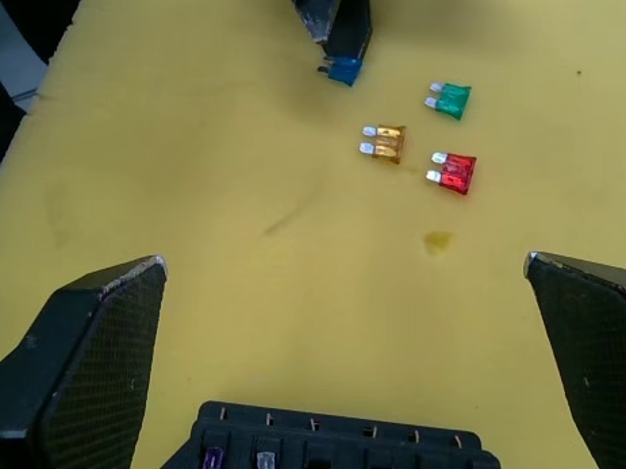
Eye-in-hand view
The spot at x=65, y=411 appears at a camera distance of 6.0 centimeters.
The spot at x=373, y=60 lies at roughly 25.9 centimeters from the camera.
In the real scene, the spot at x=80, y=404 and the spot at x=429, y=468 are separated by 11.5 centimeters, point to point.
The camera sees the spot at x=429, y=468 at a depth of 15.0 centimeters.
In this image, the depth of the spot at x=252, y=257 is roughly 20.8 centimeters.
